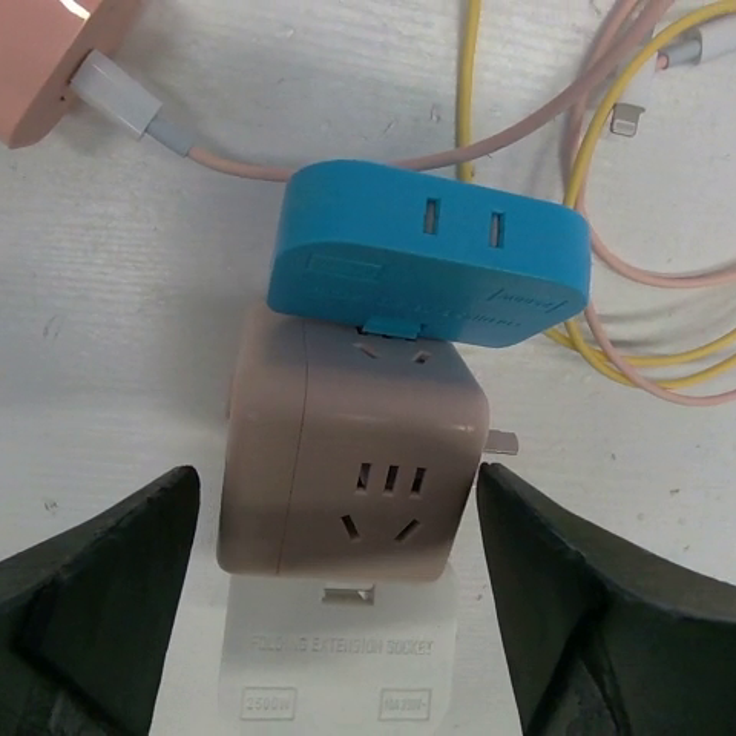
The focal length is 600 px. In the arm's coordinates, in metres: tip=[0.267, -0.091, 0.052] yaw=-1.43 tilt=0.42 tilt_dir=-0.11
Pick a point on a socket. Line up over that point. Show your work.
Socket: pixel (359, 430)
Going straight down, the gripper lands at: (338, 471)
Error right in the picture: about 0.003 m
Error up in the picture: about 0.026 m
Picture right, in the arm's axes = (cos(yaw), sin(yaw)) = (cos(-1.43), sin(-1.43)) = (0.140, -0.990)
Picture up, in the arm's axes = (-sin(yaw), cos(yaw)) = (0.990, 0.140)
Move = error right * picture right + error up * picture up = 0.003 * (0.140, -0.990) + 0.026 * (0.990, 0.140) = (0.026, 0.001) m
New position = tip + move = (0.267, -0.091) + (0.026, 0.001) = (0.293, -0.090) m
Distance to move = sqrt(0.026^2 + 0.001^2) = 0.026 m
Lined up before moving (within 0.02 m)? 0.026 >= 0.02, so no
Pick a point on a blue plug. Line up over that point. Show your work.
Blue plug: pixel (390, 252)
Going straight down, the gripper lands at: (338, 471)
Error right in the picture: about 0.008 m
Error up in the picture: about 0.061 m
Picture right, in the arm's axes = (cos(yaw), sin(yaw)) = (cos(-1.43), sin(-1.43)) = (0.140, -0.990)
Picture up, in the arm's axes = (-sin(yaw), cos(yaw)) = (0.990, 0.140)
Move = error right * picture right + error up * picture up = 0.008 * (0.140, -0.990) + 0.061 * (0.990, 0.140) = (0.062, 0.001) m
New position = tip + move = (0.267, -0.091) + (0.062, 0.001) = (0.329, -0.090) m
Distance to move = sqrt(0.062^2 + 0.001^2) = 0.062 m
Lined up before moving (within 0.02 m)? 0.062 >= 0.02, so no
